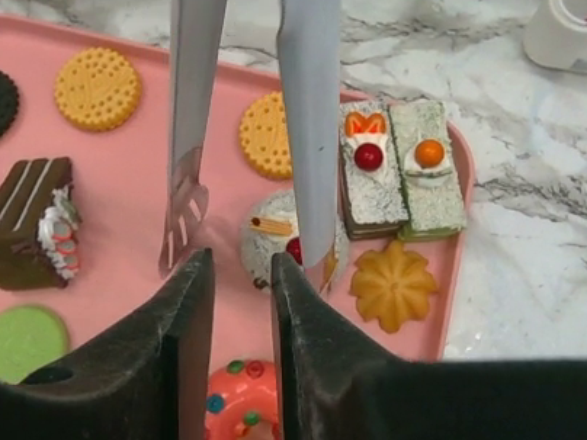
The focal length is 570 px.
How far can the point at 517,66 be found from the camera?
0.331 meters

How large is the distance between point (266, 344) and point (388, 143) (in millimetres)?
116

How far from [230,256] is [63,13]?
0.183 metres

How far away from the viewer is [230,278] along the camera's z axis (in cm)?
29.5

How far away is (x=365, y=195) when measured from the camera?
0.267 meters

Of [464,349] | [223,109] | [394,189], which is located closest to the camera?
[394,189]

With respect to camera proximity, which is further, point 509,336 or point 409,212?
point 509,336

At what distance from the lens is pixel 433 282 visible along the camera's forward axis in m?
0.292

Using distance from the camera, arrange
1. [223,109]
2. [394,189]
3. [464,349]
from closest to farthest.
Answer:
[394,189] < [464,349] < [223,109]

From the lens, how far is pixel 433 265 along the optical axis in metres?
0.298

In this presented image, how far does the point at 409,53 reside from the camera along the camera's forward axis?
1.086ft

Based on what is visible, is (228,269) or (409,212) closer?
(409,212)

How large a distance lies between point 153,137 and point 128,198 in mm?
37

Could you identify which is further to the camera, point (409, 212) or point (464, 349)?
point (464, 349)

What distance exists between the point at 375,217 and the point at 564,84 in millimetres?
153

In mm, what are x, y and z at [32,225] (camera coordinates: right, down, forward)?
(-121, 3, 257)

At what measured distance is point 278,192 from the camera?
0.282 metres

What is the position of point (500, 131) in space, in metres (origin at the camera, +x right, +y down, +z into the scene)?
(0.115, -0.050, 0.321)

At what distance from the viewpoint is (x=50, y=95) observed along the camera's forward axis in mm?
315

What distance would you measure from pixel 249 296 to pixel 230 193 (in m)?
0.056

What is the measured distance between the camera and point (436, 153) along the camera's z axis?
0.264 meters

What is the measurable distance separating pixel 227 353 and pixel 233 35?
0.181 metres

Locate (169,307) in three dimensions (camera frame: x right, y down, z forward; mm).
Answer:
(-23, 16, 106)
